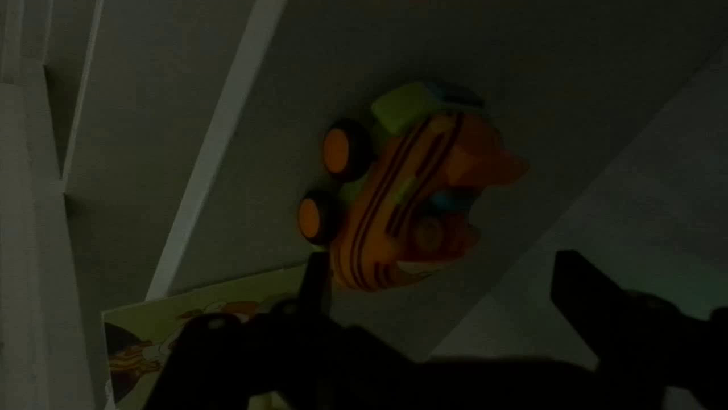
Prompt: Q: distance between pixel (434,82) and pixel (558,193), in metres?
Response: 0.277 metres

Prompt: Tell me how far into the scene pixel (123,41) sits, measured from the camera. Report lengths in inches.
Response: 15.0 inches

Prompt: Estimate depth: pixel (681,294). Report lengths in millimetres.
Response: 401 millimetres

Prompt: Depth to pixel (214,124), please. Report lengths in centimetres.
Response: 18.1 centimetres

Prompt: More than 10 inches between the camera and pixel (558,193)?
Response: yes

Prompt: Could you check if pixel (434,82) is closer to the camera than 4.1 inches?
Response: no

